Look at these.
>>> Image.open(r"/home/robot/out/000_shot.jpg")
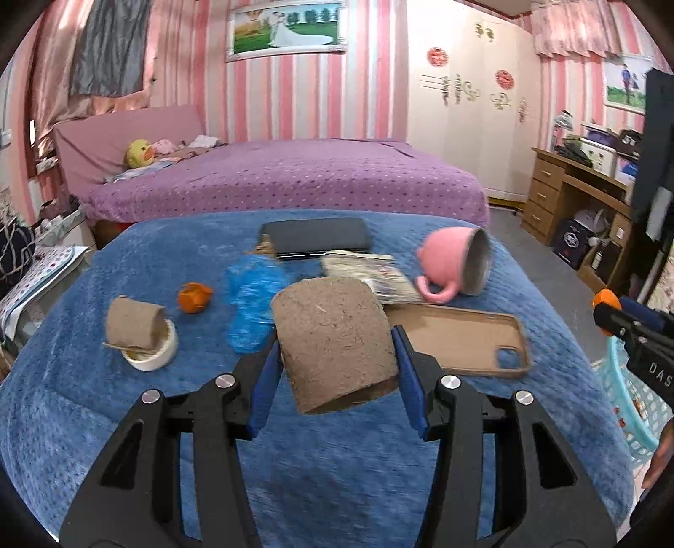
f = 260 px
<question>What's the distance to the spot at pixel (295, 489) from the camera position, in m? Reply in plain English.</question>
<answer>0.115 m, roughly.</answer>
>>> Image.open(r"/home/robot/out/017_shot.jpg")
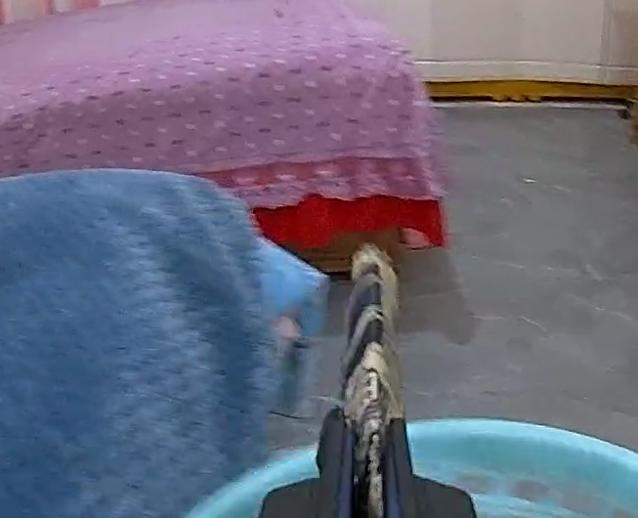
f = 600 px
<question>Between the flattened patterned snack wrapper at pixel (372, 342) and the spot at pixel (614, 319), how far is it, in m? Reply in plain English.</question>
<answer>The distance is about 1.123 m.</answer>
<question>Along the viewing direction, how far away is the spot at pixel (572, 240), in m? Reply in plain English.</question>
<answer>Maybe 1.380 m.</answer>
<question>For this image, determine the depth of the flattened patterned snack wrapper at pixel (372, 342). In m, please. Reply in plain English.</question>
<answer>0.141 m from the camera.</answer>
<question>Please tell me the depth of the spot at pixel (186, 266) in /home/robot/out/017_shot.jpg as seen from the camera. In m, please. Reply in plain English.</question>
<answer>Somewhere near 0.422 m.</answer>
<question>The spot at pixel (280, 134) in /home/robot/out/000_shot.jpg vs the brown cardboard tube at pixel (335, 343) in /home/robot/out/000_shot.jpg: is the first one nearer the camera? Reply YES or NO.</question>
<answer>NO</answer>
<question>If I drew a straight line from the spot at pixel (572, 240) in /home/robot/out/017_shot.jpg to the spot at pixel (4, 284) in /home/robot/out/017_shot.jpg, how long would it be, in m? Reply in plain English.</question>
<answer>Just about 1.319 m.</answer>
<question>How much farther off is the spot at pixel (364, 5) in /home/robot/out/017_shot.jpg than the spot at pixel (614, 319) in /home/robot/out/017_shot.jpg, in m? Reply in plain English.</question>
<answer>The gap is 1.107 m.</answer>
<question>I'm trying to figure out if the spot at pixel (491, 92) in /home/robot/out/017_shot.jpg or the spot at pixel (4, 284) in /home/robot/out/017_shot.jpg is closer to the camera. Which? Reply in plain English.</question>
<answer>The closer one is the spot at pixel (4, 284) in /home/robot/out/017_shot.jpg.</answer>
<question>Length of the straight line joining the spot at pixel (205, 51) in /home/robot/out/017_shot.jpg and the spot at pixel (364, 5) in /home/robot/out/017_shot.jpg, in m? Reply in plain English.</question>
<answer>1.360 m</answer>
